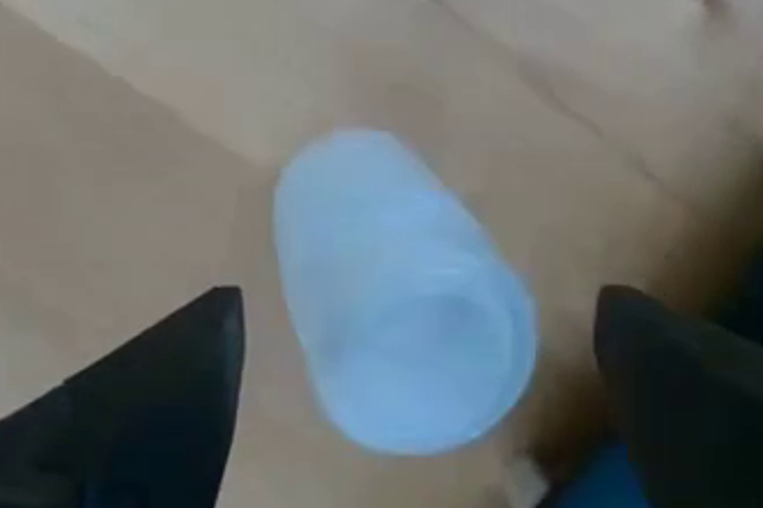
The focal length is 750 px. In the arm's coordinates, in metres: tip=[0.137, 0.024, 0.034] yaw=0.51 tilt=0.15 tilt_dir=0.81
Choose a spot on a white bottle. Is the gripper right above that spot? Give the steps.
White bottle: pixel (412, 313)
Where the gripper would land: (442, 318)
Offset right in the image ~ -0.006 m
Offset up in the image ~ 0.006 m
Image right, in the arm's axes = (cos(yaw), sin(yaw)) = (cos(0.51), sin(0.51)) = (0.873, 0.488)
Image up, in the arm's axes = (-sin(yaw), cos(yaw)) = (-0.488, 0.873)
Move = offset right * image right + offset up * image up = -0.006 * (0.873, 0.488) + 0.006 * (-0.488, 0.873) = (-0.008, 0.002) m
Goal = tip + move = (0.137, 0.024) + (-0.008, 0.002) = (0.129, 0.026) m
Distance to move = sqrt((-0.008)**2 + 0.002**2) = 0.008 m
Lined up (within 0.02 m)? 0.008 < 0.02, so yes
